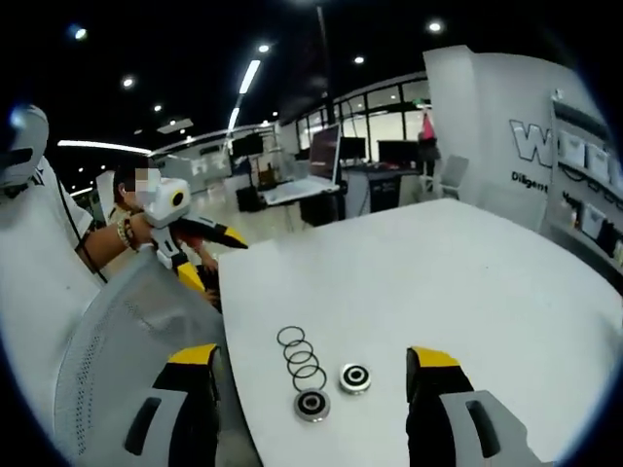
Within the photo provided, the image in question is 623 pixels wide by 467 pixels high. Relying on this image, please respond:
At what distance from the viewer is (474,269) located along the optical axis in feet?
1.281

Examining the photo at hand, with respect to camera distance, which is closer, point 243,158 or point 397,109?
point 397,109

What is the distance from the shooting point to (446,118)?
1.586m

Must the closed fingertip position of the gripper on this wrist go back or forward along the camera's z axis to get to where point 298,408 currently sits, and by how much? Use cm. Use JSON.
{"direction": "forward", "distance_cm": 5.5}

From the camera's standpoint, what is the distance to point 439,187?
2.009 m

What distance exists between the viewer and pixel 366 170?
2125 millimetres

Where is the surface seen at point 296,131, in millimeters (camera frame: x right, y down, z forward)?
(-497, -3250, 5106)

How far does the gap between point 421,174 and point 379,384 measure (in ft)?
8.403

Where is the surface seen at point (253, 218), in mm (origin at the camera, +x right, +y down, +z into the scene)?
(-1019, -495, 3343)

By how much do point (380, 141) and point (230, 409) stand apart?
3.884 m

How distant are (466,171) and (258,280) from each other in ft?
7.326

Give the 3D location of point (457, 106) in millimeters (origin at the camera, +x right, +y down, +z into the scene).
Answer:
(1505, -1491, 1383)

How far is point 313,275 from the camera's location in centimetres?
44.8

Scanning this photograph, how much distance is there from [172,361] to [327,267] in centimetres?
41.2

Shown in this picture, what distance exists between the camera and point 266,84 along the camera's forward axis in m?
2.964

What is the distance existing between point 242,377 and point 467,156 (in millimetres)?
2413

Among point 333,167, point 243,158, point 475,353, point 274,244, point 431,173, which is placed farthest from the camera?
point 243,158

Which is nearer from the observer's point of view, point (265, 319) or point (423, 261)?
point (265, 319)

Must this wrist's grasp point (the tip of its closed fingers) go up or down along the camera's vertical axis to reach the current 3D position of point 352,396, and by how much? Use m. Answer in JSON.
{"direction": "down", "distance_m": 0.121}

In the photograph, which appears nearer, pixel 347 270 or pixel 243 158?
pixel 347 270

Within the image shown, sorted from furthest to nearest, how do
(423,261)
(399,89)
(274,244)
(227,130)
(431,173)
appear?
(227,130) > (399,89) > (431,173) > (274,244) > (423,261)

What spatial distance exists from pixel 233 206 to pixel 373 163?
2684mm

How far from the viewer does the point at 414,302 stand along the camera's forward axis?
1.112 feet

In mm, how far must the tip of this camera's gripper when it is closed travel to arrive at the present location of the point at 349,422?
150

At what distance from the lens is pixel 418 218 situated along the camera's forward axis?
713mm

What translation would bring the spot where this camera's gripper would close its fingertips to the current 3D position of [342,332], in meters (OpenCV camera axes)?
(0.040, 0.071, 0.177)

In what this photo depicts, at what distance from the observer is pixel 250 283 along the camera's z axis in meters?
0.440
